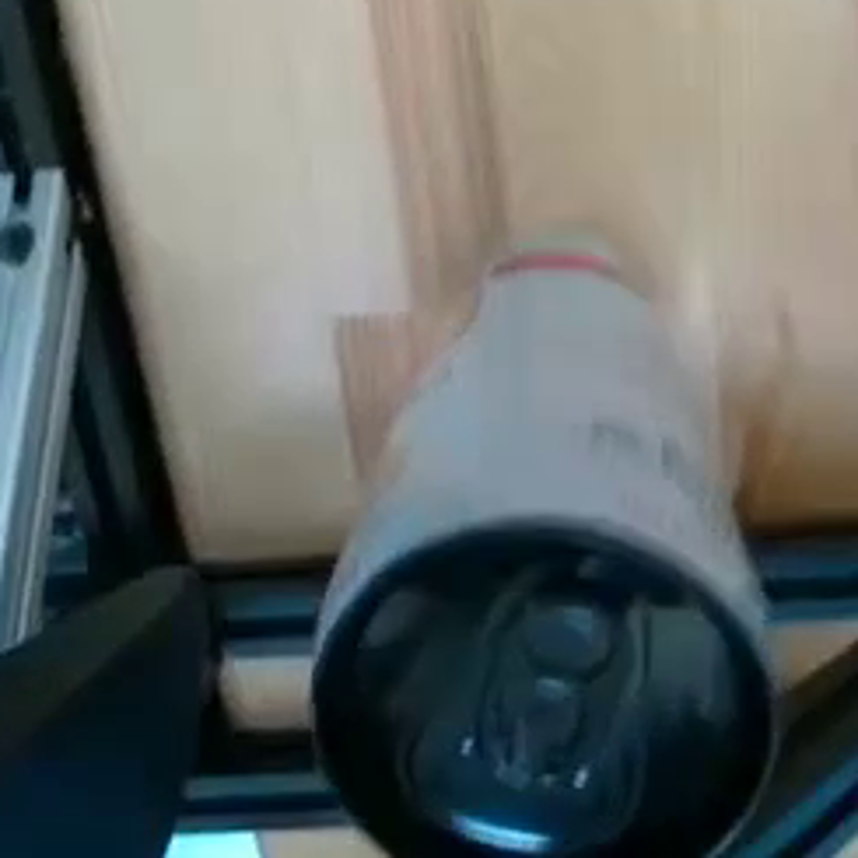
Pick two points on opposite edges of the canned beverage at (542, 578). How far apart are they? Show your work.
True size ≈ 5.1 cm
Opposite edges: (323, 607), (743, 553)
Apparent size = √((743 - 323)² + (607 - 553)²) = 423 px
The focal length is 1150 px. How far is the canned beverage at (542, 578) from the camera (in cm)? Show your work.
Distance from the camera = focal length · true size / apparent size = 1150 · 5.1 / 423 = 13.9 cm
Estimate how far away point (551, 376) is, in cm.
15.7
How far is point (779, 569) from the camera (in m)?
0.278
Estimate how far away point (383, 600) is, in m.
0.133
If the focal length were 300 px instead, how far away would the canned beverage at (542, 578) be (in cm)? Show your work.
Distance from the camera = focal length · true size / apparent size = 300 · 5.1 / 423 = 3.6 cm
